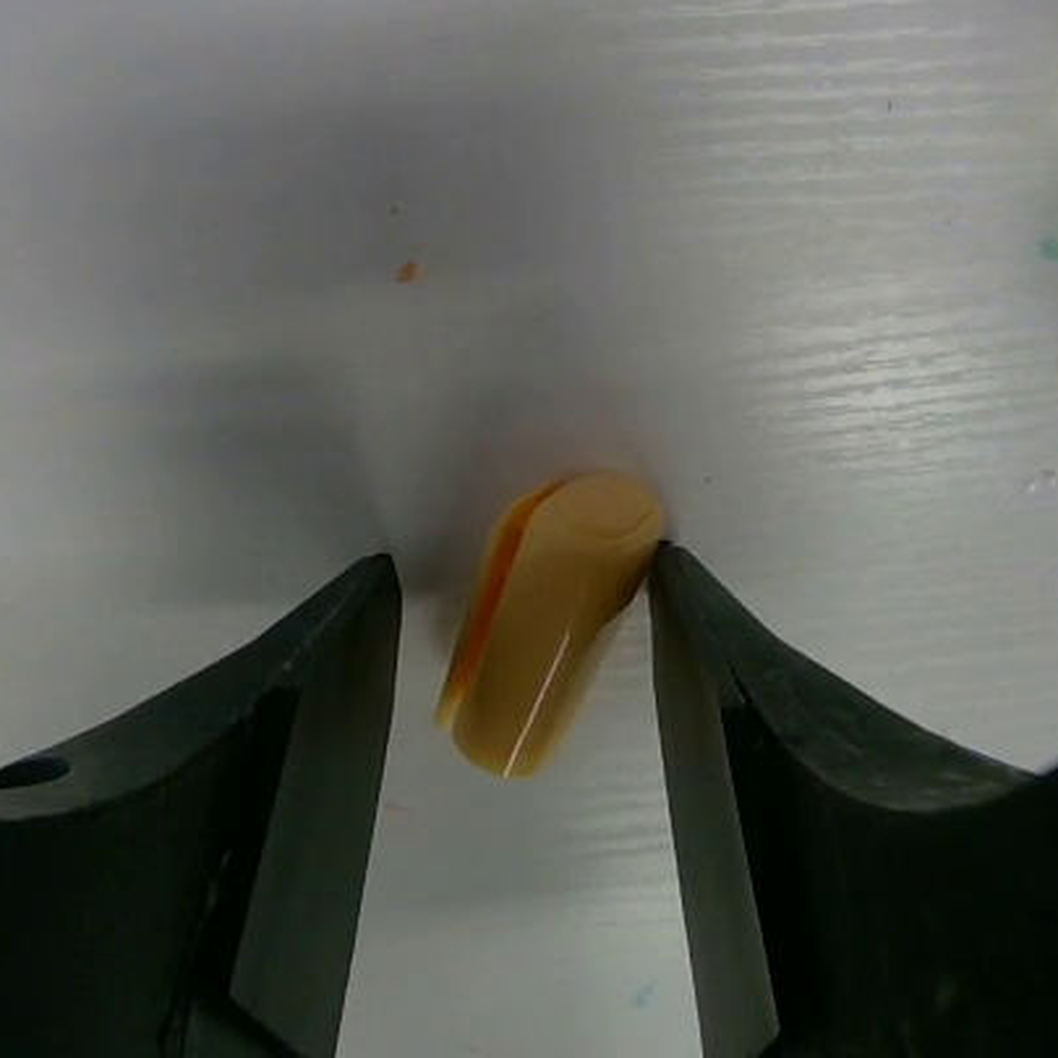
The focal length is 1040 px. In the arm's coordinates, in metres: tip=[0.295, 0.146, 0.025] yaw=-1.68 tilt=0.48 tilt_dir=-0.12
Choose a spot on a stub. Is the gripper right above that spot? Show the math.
Stub: pixel (552, 646)
Spot straight below the gripper: (522, 572)
Error right in the image ≈ 0.004 m
Error up in the image ≈ -0.006 m
Image right, in the arm's axes = (cos(yaw), sin(yaw)) = (cos(-1.68), sin(-1.68)) = (-0.109, -0.994)
Image up, in the arm's axes = (-sin(yaw), cos(yaw)) = (0.994, -0.109)
Move = error right × image right + error up × image up = 0.004 × (-0.109, -0.994) + (-0.006) × (0.994, -0.109) = (-0.006, -0.003) m
New position = tip + move = (0.295, 0.146) + (-0.006, -0.003) = (0.289, 0.143) m
Distance to move = √((-0.006)² + (-0.003)²) = 0.007 m
Lined up (within 0.02 m)? 0.007 < 0.02, so yes
